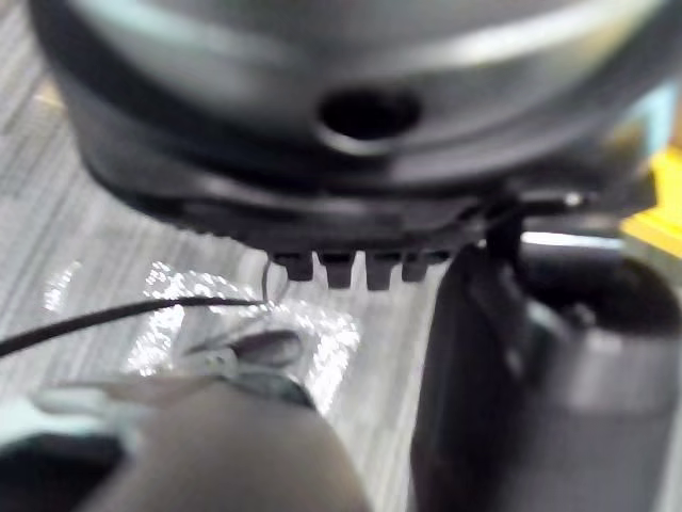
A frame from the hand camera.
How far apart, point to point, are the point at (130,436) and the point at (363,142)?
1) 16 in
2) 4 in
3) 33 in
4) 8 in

2)

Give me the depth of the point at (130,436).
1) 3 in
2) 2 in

1)

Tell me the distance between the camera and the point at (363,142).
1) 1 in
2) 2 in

2)

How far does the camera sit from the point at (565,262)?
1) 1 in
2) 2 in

2)

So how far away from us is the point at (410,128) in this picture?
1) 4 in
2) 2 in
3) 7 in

2)

